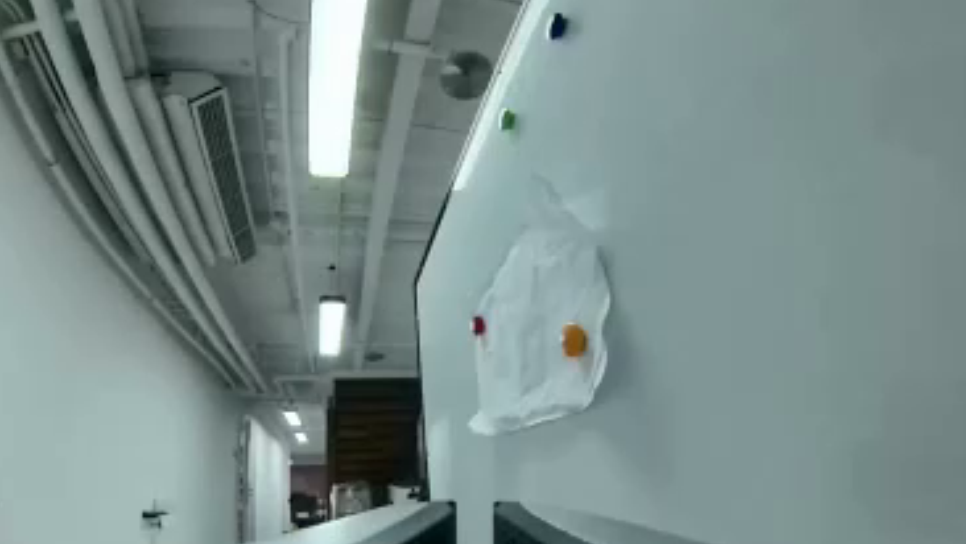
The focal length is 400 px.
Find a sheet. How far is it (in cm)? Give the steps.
Location: (542, 331)
Edge pixels: (541, 191), (541, 423)
Apparent span = 423 - 191 = 232 px
Physical span ~ 23.9 cm
Depth = focal length * physical span / apparent span = 400 * 23.9 / 232 = 41.2 cm
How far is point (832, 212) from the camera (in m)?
0.14
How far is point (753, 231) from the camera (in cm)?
18.6
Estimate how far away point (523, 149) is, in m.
0.46
